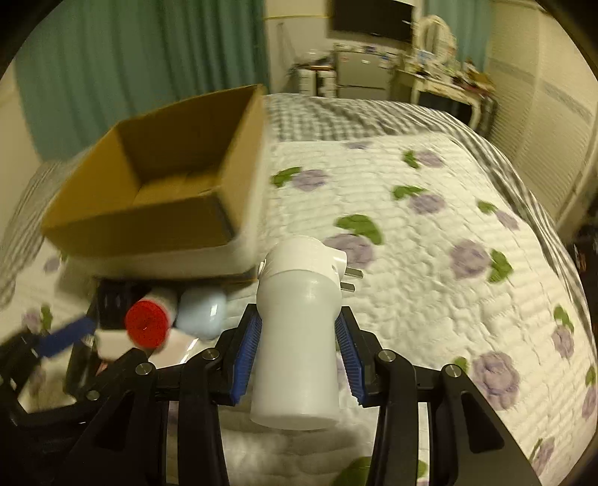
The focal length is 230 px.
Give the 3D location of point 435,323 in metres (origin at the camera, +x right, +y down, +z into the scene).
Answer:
(0.101, 0.054, 0.143)

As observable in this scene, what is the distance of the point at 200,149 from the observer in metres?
0.28

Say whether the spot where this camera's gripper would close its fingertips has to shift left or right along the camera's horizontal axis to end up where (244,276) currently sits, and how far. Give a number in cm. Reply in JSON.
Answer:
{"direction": "left", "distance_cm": 4.6}

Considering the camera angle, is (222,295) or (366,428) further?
(222,295)

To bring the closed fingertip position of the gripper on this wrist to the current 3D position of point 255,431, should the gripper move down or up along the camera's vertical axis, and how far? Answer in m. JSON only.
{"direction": "down", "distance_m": 0.076}

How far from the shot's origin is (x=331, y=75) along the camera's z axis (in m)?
1.31

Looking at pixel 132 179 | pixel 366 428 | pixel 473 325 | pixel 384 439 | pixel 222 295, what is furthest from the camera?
pixel 132 179

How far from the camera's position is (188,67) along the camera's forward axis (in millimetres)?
1440

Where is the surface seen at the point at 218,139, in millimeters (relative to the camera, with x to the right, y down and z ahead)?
(-109, -152, 274)

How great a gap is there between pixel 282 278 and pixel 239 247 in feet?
0.20

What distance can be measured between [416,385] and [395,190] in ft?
0.77

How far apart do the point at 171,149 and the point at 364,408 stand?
0.37 metres

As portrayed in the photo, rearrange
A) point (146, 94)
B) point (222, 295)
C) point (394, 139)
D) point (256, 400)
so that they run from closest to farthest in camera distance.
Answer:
point (256, 400)
point (222, 295)
point (394, 139)
point (146, 94)

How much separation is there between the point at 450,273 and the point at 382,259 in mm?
64

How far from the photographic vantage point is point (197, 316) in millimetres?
177

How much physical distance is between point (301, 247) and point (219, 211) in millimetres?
50

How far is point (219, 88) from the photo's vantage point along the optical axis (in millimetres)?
1691

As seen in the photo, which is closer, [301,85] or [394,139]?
[394,139]

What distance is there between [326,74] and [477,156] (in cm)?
151.9

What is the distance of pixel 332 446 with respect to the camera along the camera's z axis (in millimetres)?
96

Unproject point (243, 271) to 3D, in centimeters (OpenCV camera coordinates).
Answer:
(-4.5, 1.6, 18.1)

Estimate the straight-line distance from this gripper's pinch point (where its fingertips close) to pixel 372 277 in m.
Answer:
0.09

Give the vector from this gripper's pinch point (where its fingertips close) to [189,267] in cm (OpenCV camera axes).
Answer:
(-8.6, -2.4, 3.6)

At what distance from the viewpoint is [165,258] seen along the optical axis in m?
0.15

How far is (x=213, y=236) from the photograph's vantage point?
0.14 m

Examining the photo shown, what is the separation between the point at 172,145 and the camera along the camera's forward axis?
0.888 ft

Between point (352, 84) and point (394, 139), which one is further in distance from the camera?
point (352, 84)
